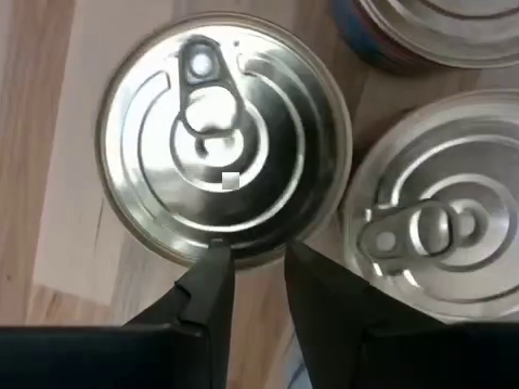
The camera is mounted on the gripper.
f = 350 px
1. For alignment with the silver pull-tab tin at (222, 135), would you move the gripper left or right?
Left.
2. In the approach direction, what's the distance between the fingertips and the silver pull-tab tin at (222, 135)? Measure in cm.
3.2cm.
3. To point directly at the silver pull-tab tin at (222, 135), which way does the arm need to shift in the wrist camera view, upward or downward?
Up.
